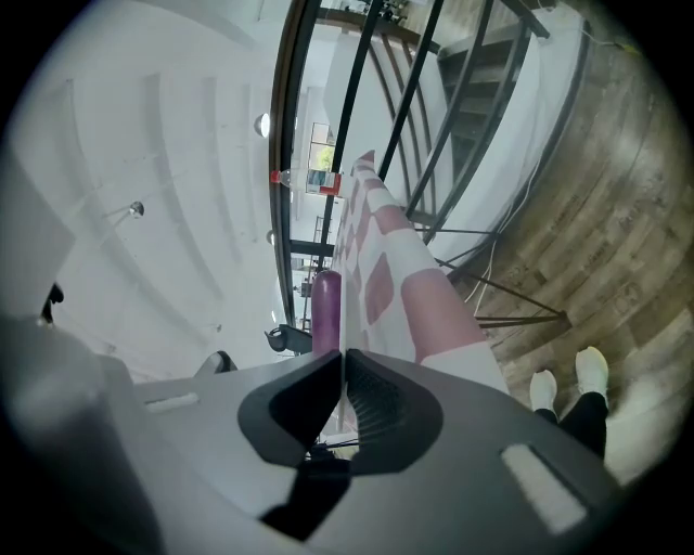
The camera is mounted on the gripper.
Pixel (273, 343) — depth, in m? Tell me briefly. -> Looking through the camera, pixel (273, 343) is about 1.417m away.
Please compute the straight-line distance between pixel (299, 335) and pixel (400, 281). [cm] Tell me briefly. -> Going straight from pixel (299, 335) to pixel (400, 281) covers 139.1cm.
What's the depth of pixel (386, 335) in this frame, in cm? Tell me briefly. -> The camera sees pixel (386, 335) at a depth of 16.7cm.
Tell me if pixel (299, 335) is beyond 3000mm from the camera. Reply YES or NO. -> NO.
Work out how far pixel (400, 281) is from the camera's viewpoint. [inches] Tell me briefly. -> In this image, the depth of pixel (400, 281) is roughly 6.0in.
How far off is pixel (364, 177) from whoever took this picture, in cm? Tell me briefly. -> Pixel (364, 177) is at a depth of 35.4cm.
